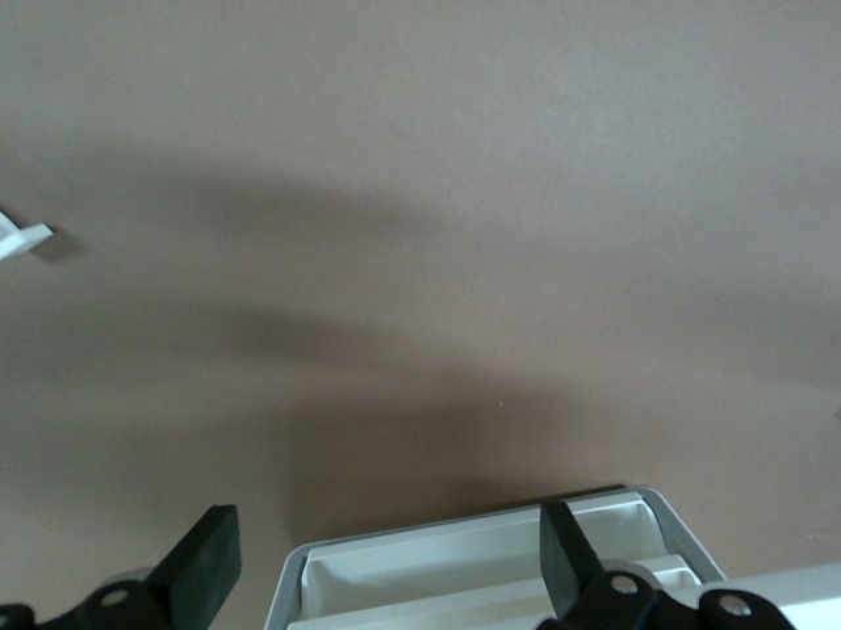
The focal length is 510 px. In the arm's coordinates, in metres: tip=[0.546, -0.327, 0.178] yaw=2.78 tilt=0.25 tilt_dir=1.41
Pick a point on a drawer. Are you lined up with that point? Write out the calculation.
Drawer: at (460, 571)
Going straight down, the gripper lands at: (394, 321)
Gap right in the picture ≈ 0.043 m
Gap up in the picture ≈ -0.187 m
Picture right, in the arm's axes = (cos(yaw), sin(yaw)) = (cos(2.78), sin(2.78)) = (-0.935, 0.354)
Picture up, in the arm's axes = (-sin(yaw), cos(yaw)) = (-0.354, -0.935)
Move = gap right × picture right + gap up × picture up = 0.043 × (-0.935, 0.354) + (-0.187) × (-0.354, -0.935) = (0.026, 0.190) m
New position = tip + move = (0.546, -0.327) + (0.026, 0.190) = (0.572, -0.137) m
Length of the move = √(0.026² + 0.190²) = 0.192 m
Lined up (within 0.02 m)? 0.192 ≥ 0.02, so no
